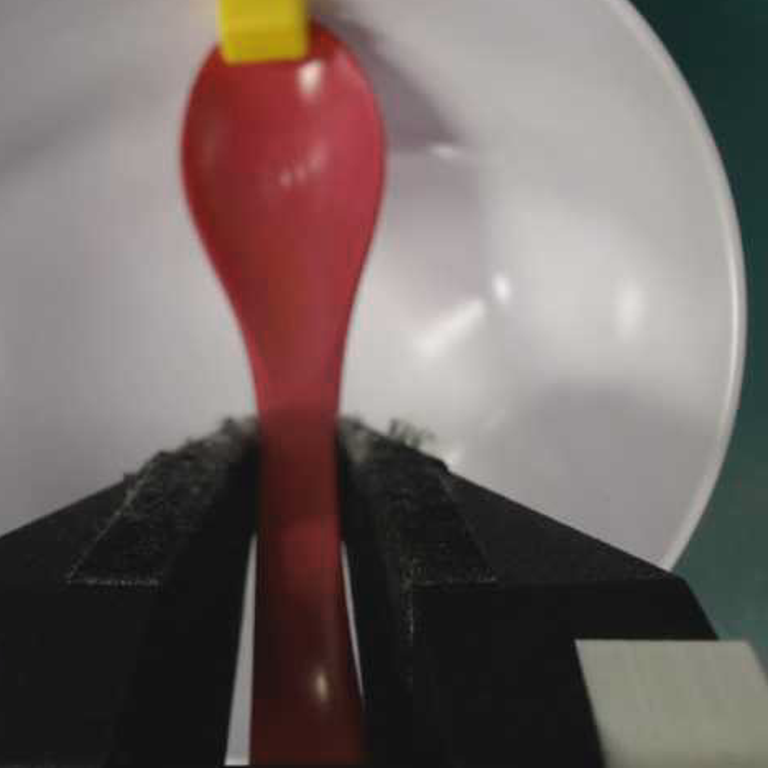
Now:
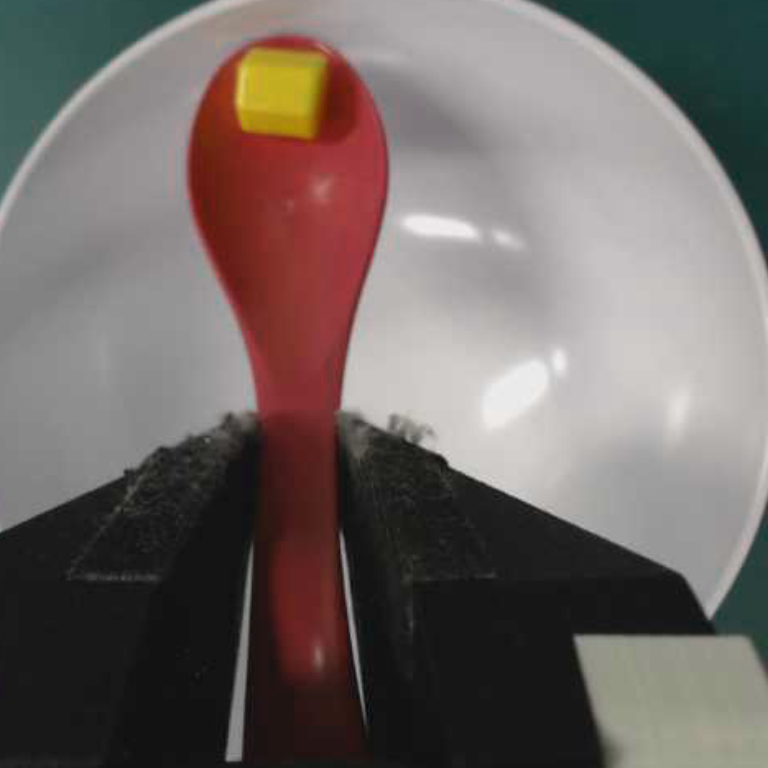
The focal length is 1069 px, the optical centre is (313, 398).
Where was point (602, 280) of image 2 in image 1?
[543, 199]
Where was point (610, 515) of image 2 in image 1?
[559, 458]
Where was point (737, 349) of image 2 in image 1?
[690, 284]
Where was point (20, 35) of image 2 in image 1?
out of view
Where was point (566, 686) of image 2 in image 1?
on the gripper
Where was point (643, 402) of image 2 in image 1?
[591, 334]
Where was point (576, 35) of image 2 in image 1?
out of view
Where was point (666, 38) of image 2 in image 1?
out of view
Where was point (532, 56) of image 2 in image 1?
out of view
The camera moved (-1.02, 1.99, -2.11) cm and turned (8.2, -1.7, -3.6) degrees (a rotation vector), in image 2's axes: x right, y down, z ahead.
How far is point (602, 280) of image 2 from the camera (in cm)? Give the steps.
Same point in image 1: (543, 199)
Lens distortion: small
Corrected for the turn = (543, 199) rotated by (-8.2, 1.7, 3.6) degrees = (580, 369)
Disparity in y = 369 - 280 = 89 px
Pixels from centre = 369 - 398 = -29 px
Depth = (focal length * move down - pixels from centre * move ahead) / disparity = (1069 * 1.99 - (-29) * (-2.11)) / 89 = (2127.31 - 61.19) / 89 = 2066.12 / 89 = 23.2 cm
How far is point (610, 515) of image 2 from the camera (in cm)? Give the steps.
Same point in image 1: (559, 458)
Lens distortion: small
Corrected for the turn = (559, 458) rotated by (-8.2, 1.7, 3.6) degrees = (589, 632)
Disparity in y = 632 - 515 = 117 px
Pixels from centre = 632 - 398 = 234 px
Depth = (focal length * move down - pixels from centre * move ahead) / disparity = (1069 * 1.99 - 234 * (-2.11)) / 117 = (2127.31 - (-493.74)) / 117 = 2621.05 / 117 = 22.4 cm
